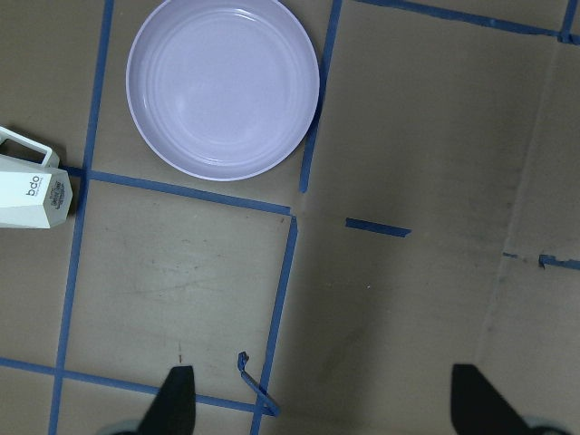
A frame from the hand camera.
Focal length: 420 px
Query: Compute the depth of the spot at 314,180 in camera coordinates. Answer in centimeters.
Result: about 46.8cm
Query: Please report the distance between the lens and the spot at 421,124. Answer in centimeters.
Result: about 46.0cm
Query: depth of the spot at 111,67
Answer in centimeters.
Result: about 45.7cm
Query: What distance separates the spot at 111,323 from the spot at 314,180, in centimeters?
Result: about 28.9cm
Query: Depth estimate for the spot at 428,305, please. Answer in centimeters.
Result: about 48.4cm
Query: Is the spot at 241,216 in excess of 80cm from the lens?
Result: no
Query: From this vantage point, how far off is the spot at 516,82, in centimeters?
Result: about 45.4cm
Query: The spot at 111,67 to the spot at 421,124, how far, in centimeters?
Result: about 34.6cm
